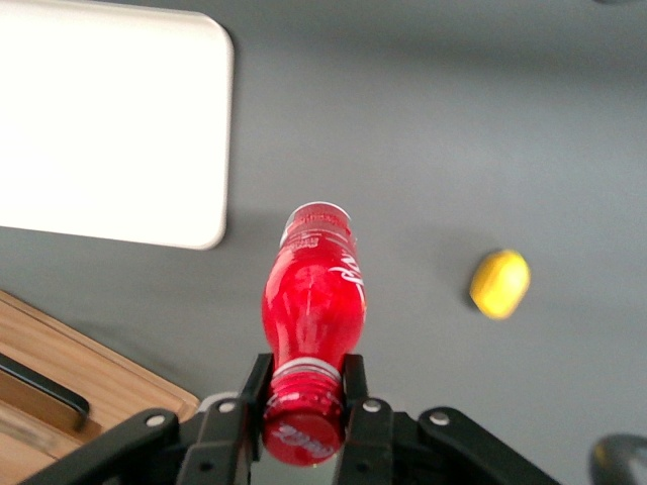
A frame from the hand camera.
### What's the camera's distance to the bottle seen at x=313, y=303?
5.9 inches

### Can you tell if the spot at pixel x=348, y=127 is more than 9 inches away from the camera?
yes

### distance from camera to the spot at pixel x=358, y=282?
6.6 inches

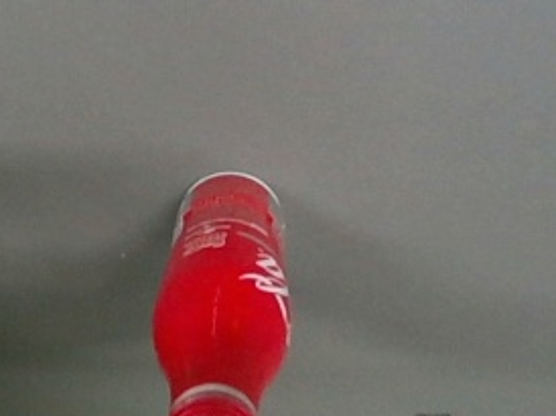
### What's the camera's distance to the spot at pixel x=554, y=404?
17.4 inches

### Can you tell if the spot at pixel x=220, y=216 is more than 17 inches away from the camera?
no

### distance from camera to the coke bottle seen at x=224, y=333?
9.5 inches

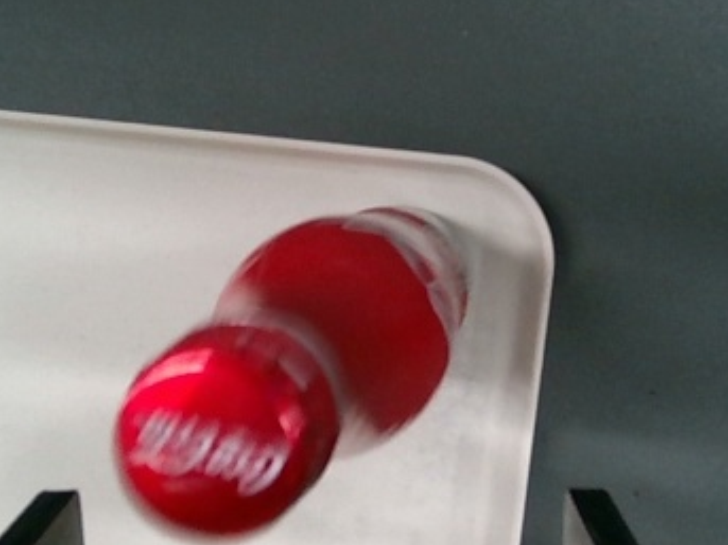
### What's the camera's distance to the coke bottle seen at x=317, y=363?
5.9 inches

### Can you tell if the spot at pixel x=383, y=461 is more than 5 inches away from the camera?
yes

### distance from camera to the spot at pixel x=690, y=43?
10.4 inches

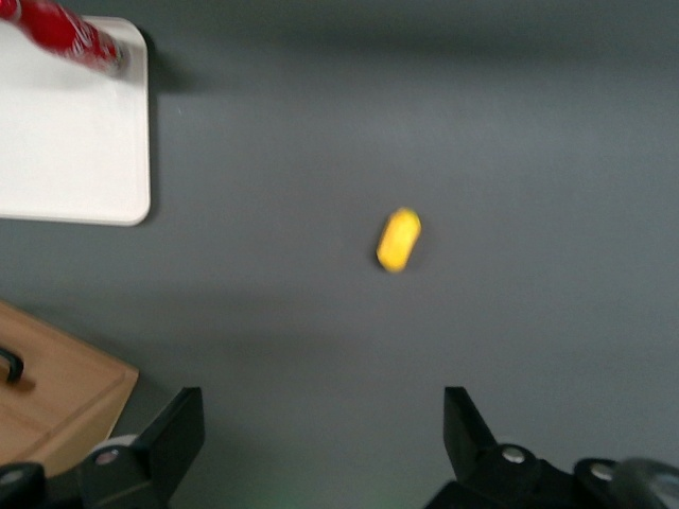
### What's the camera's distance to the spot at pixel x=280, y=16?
20.8 inches

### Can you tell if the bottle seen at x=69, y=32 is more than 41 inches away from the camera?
no

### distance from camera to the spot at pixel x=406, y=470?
25.5 inches

